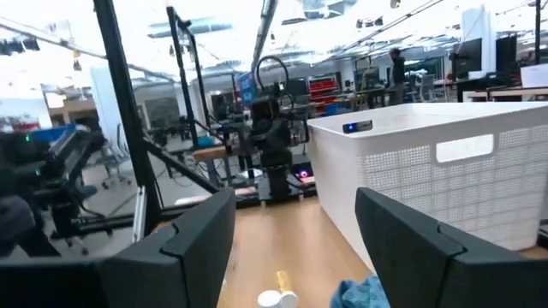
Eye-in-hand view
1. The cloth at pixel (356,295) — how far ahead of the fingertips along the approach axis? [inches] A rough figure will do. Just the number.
4
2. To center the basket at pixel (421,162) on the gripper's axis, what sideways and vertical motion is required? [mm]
182 right, 83 down
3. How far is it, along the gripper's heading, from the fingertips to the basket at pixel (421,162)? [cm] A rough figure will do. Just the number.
24
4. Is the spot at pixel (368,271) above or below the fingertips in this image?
below
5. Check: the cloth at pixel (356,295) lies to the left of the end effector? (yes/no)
no
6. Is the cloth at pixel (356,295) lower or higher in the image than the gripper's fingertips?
lower
